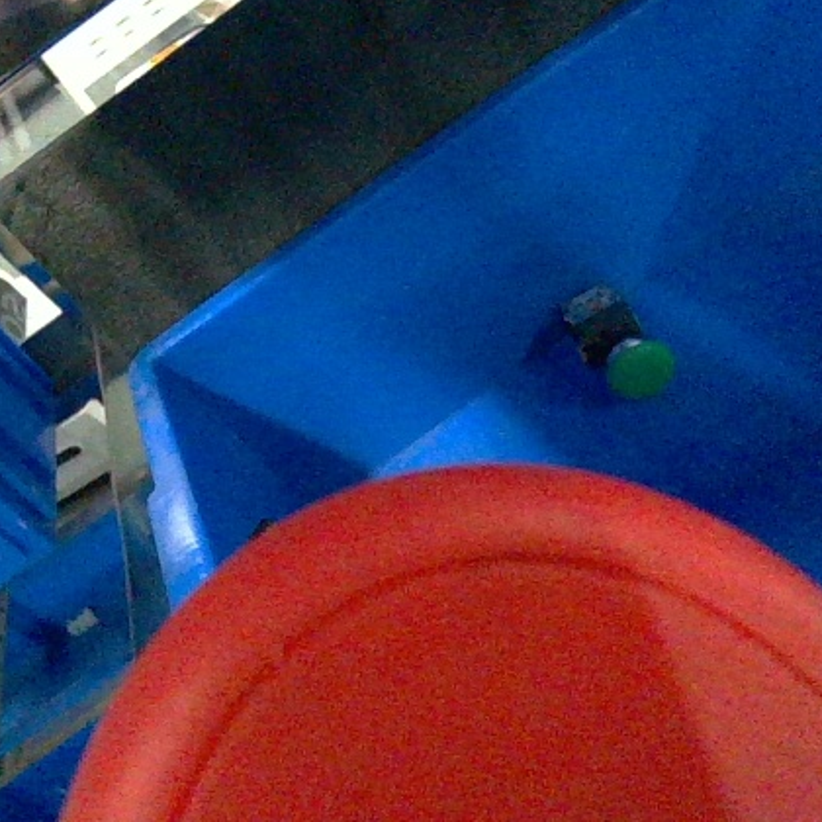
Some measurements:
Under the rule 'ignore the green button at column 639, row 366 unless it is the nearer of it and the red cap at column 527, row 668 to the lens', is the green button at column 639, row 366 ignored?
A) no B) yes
B) yes
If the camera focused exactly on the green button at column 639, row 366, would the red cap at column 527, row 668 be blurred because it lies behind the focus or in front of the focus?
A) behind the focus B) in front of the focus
B) in front of the focus
